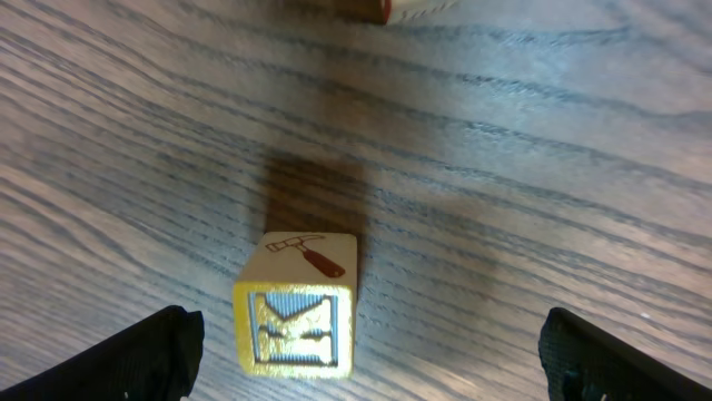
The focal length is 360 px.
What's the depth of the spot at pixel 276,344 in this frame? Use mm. 93
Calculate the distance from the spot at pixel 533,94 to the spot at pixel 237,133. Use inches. 3.4
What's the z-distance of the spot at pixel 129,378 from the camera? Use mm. 72
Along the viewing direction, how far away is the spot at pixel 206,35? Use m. 0.099
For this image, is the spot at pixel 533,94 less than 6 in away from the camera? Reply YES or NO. YES
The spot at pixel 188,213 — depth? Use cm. 11.6
